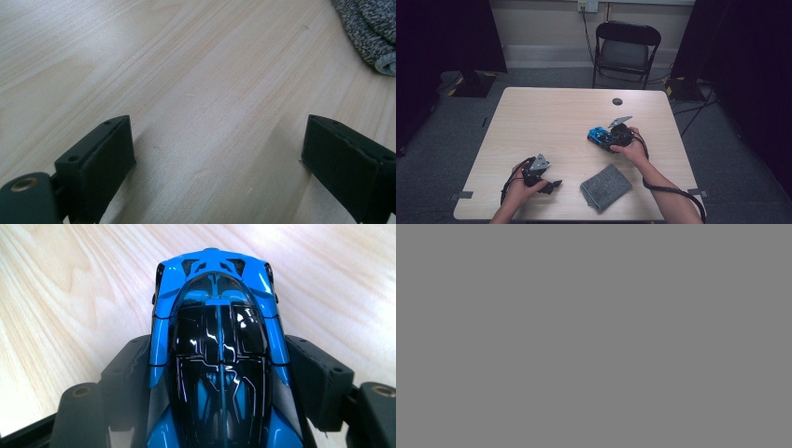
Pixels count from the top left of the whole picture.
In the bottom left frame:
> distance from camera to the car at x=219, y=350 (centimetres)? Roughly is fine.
7 centimetres.
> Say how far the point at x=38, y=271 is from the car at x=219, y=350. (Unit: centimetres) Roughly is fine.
17 centimetres.
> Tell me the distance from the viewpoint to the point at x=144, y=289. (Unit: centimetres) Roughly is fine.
15 centimetres.
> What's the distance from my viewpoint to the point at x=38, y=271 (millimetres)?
160 millimetres.
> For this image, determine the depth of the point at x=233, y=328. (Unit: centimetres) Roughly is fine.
7 centimetres.
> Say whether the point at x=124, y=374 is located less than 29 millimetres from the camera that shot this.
No.
